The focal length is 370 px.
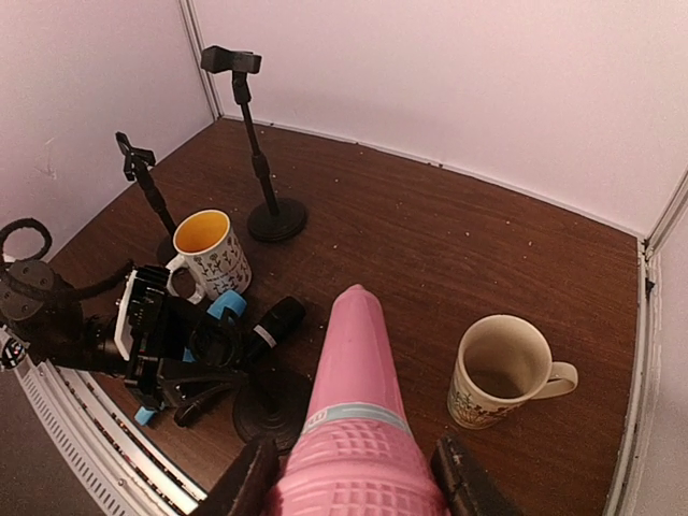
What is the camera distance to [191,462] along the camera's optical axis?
382 mm

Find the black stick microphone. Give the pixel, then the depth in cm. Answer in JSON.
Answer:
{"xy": [277, 320], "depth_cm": 47.0}

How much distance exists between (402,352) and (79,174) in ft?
2.74

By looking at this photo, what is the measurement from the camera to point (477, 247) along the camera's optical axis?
580 millimetres

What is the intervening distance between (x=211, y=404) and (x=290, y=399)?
0.12 m

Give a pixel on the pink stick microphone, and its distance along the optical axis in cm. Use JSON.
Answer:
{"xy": [349, 366], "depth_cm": 12.8}

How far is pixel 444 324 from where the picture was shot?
0.49m

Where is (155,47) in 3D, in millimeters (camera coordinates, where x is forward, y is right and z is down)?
(754, -508, -543)

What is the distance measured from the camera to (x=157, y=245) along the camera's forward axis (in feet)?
2.12

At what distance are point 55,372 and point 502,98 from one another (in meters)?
0.93

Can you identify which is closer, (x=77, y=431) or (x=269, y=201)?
(x=77, y=431)

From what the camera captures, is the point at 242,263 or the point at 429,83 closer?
the point at 242,263

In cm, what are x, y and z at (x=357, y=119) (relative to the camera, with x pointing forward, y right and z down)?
(79.1, 1.8, -30.8)

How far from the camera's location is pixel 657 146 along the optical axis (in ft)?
1.51

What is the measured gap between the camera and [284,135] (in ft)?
2.83

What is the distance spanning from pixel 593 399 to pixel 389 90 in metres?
0.66

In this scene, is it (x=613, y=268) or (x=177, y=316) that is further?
(x=613, y=268)

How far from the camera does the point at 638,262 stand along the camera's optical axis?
20.70 inches

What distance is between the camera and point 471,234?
0.60 meters
